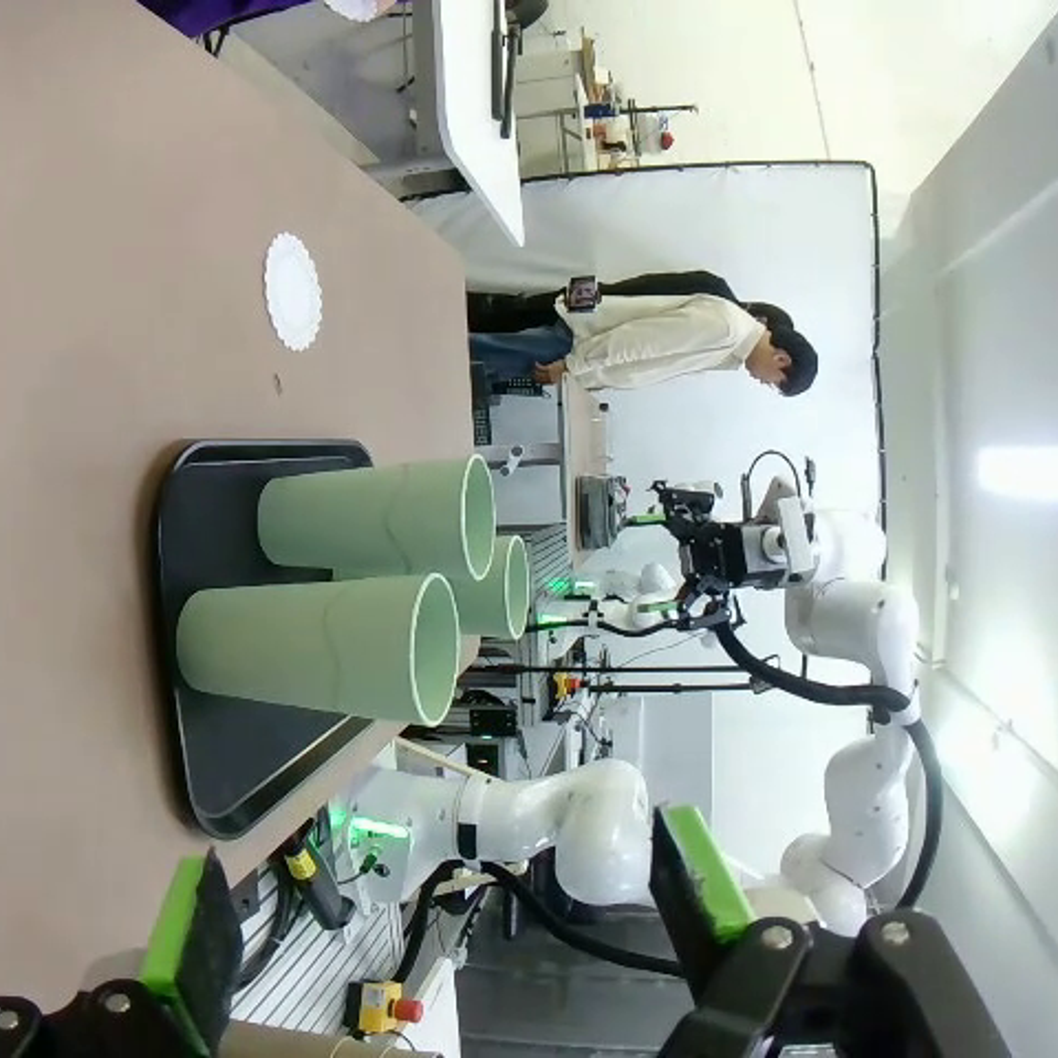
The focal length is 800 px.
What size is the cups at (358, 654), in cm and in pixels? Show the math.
Actual size ≈ 17.1 cm
Edges: (180, 669), (461, 646)
Size in the image = √((461 - 180)² + (669 - 646)²) = 282 px
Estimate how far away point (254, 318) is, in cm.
57.5
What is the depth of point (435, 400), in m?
1.075
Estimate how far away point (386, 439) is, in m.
0.883
